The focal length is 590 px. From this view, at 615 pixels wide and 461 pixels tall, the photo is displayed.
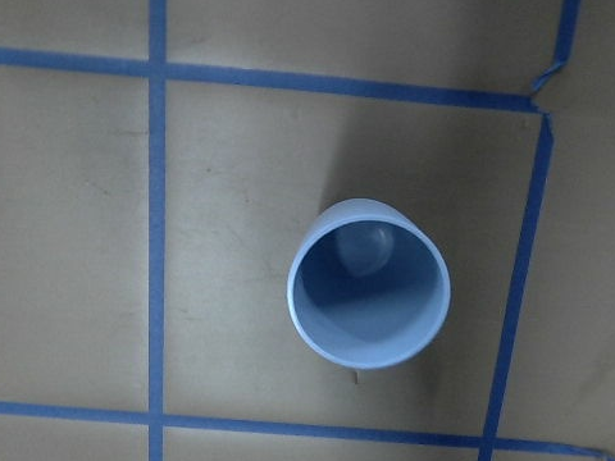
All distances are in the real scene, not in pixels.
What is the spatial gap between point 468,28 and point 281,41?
4.34 inches

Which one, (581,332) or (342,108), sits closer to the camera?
(342,108)

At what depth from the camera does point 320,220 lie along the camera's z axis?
0.330m

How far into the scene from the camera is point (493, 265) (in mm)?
386

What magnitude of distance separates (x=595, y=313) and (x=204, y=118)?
0.944ft

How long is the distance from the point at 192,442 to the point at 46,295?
0.473ft

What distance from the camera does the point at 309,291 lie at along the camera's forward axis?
34.1 cm

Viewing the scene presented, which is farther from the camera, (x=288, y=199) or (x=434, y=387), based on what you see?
(x=434, y=387)

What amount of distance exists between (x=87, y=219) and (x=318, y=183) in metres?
0.149

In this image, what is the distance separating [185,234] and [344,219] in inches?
5.62

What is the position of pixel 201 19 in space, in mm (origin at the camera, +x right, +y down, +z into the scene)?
(-61, -122, 354)

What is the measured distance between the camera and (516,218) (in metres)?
0.377

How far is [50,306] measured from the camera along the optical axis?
40.2cm

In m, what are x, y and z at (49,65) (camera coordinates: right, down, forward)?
(-0.152, -0.097, 0.363)

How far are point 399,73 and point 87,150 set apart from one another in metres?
0.196

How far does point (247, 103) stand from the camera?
1.197ft

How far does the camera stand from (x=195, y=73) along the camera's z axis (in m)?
0.362

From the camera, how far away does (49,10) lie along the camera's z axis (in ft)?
1.166

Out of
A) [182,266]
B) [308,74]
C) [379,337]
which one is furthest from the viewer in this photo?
[182,266]

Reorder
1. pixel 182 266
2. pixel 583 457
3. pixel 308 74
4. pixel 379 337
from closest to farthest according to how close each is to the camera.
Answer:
pixel 379 337
pixel 308 74
pixel 182 266
pixel 583 457

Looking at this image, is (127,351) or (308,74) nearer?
(308,74)

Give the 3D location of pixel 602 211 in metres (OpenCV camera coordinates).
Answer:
(0.191, -0.012, 0.374)

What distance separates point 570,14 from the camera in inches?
13.62
